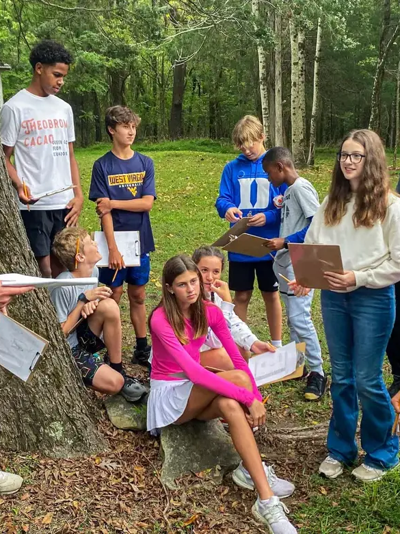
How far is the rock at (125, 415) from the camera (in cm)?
417.2
